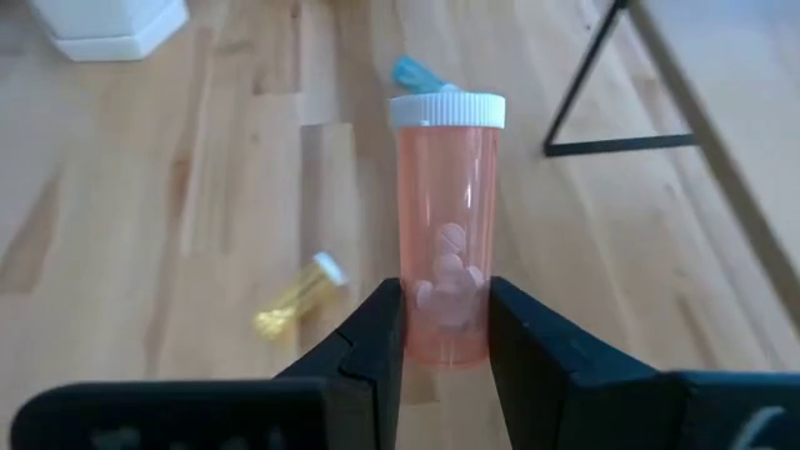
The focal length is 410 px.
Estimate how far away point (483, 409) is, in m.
0.252
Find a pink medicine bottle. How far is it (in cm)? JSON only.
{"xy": [448, 124], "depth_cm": 9.0}
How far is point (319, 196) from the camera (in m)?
0.316
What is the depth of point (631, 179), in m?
0.331
